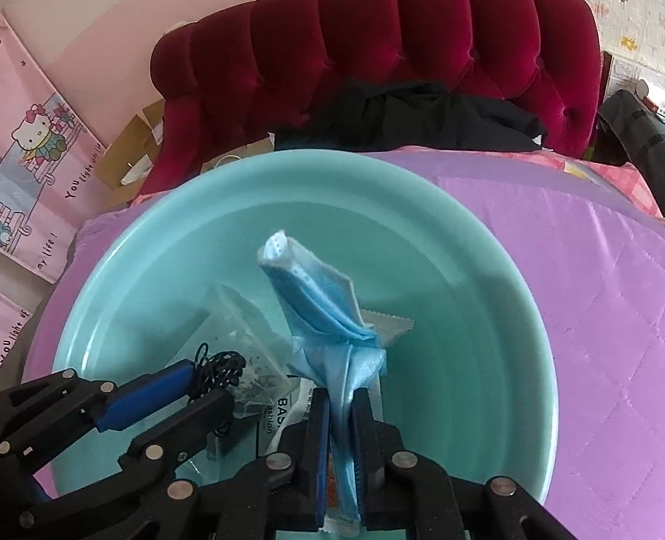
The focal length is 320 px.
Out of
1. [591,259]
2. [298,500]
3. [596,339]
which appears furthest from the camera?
[591,259]

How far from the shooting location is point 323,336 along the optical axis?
0.394 feet

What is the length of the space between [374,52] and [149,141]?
666mm

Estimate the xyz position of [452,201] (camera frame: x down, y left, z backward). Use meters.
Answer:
(-0.031, -0.051, -0.131)

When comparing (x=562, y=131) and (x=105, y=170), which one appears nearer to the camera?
(x=562, y=131)

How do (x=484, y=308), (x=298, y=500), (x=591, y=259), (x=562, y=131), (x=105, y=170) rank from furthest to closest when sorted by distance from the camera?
(x=105, y=170) > (x=562, y=131) > (x=591, y=259) > (x=484, y=308) > (x=298, y=500)

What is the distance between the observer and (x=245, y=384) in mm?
204

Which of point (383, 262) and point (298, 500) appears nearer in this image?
point (298, 500)

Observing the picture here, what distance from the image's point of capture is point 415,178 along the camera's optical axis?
5.60 inches

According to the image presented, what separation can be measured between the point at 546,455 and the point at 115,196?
1173 mm

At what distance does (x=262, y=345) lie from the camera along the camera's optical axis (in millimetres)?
214

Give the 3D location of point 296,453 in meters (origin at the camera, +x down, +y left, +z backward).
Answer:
(0.051, 0.010, -0.079)

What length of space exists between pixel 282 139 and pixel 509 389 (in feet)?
2.539

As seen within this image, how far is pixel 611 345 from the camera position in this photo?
15.1 centimetres

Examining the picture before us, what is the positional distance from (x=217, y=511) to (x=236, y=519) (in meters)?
0.010

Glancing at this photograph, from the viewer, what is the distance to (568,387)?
150 millimetres

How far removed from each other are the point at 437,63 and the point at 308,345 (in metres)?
0.783

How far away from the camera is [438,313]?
0.491ft

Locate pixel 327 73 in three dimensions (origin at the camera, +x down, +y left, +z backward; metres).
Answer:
(-0.501, 0.014, -0.702)

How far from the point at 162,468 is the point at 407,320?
0.473 ft

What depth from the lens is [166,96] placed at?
2.575 feet

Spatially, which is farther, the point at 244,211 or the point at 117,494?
the point at 244,211

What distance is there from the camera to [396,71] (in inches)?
26.52
